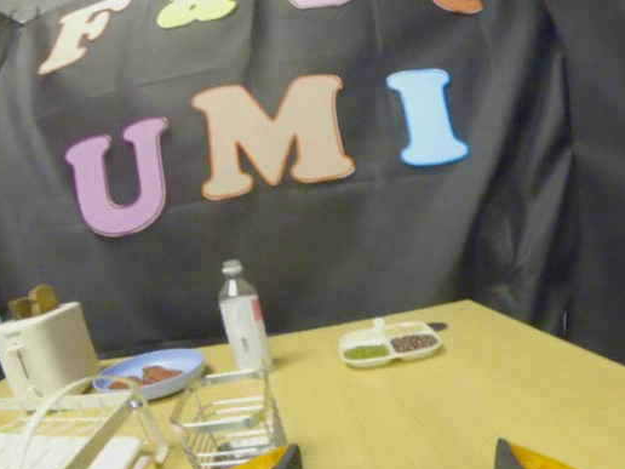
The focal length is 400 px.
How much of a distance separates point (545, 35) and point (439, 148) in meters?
0.535

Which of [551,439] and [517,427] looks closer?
[551,439]

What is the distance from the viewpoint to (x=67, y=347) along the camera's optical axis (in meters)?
0.559

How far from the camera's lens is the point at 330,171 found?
0.906 meters

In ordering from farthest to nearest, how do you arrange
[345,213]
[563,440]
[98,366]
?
[345,213], [98,366], [563,440]

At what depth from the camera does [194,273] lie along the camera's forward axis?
2.986ft

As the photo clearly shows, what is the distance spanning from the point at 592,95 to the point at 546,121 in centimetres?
15.5

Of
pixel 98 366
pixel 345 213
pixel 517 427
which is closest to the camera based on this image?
pixel 517 427

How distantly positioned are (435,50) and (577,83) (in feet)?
1.256

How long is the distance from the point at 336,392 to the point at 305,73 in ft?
2.742

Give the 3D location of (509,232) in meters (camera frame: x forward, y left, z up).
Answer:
(0.835, -0.448, 0.018)

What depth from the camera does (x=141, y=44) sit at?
928 millimetres

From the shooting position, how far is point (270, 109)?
0.920 metres

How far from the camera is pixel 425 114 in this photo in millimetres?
888

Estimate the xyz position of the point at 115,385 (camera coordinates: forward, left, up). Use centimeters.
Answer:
(55.2, 34.0, -25.8)

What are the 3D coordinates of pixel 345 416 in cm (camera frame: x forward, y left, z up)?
(37.7, -2.8, -21.8)

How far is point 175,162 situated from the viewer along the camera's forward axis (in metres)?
0.916

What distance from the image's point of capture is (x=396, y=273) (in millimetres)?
859

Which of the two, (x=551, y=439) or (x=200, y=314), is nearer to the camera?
(x=551, y=439)

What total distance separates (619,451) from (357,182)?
791mm

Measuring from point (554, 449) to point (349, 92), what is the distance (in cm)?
92.0

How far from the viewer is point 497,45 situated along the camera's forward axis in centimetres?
88.0

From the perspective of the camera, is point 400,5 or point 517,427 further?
point 400,5
